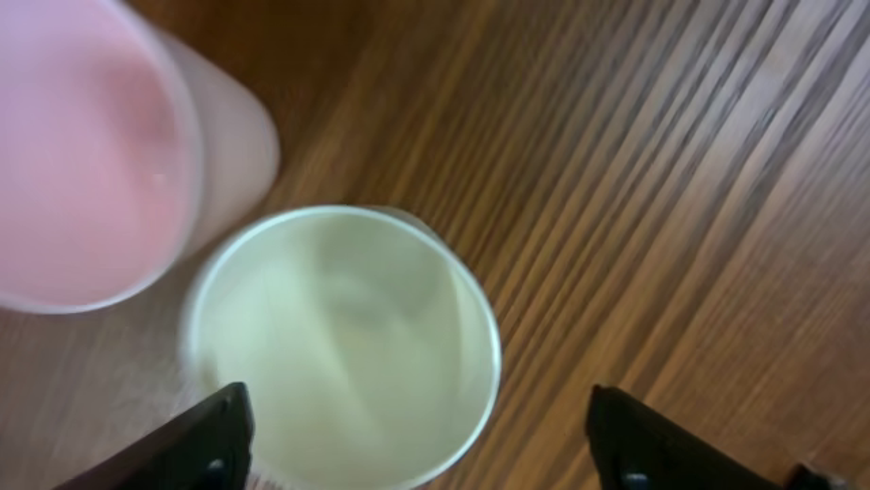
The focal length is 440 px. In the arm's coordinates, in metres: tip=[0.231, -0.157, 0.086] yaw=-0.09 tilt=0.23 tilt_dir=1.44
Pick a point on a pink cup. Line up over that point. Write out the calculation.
Pink cup: pixel (140, 138)
Going straight down, the gripper lands at: (429, 290)
Error right in the picture ≈ -0.067 m
Error up in the picture ≈ 0.056 m
Picture right, in the arm's axes = (cos(yaw), sin(yaw)) = (cos(-0.09), sin(-0.09)) = (0.996, -0.090)
Picture up, in the arm's axes = (-sin(yaw), cos(yaw)) = (0.090, 0.996)
Move = error right * picture right + error up * picture up = -0.067 * (0.996, -0.090) + 0.056 * (0.090, 0.996) = (-0.062, 0.062) m
New position = tip + move = (0.231, -0.157) + (-0.062, 0.062) = (0.169, -0.095) m
Distance to move = sqrt((-0.062)^2 + 0.062^2) = 0.088 m
Lined up already (within 0.02 m)? 0.088 >= 0.02, so no
